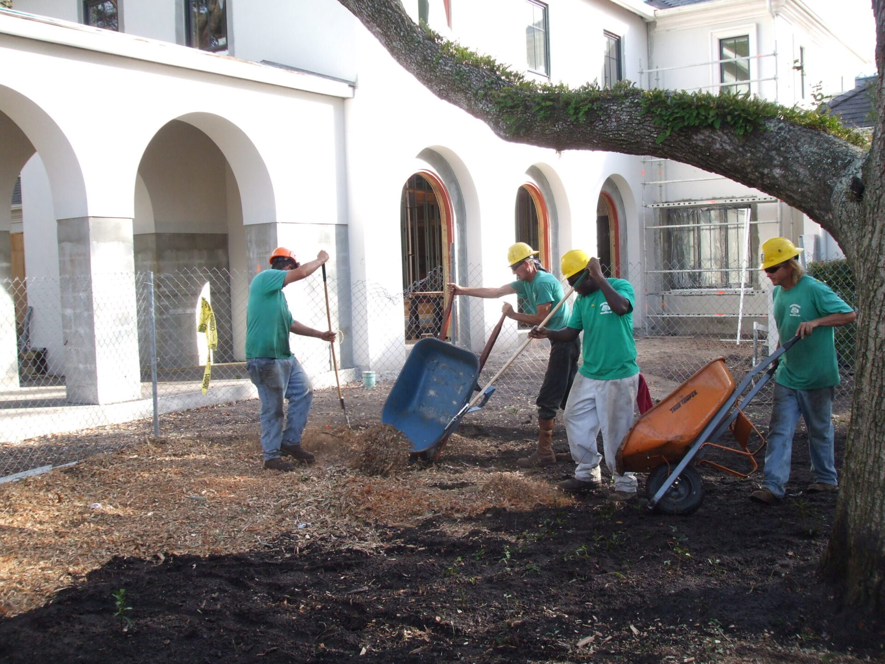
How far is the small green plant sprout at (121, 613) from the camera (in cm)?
371.3
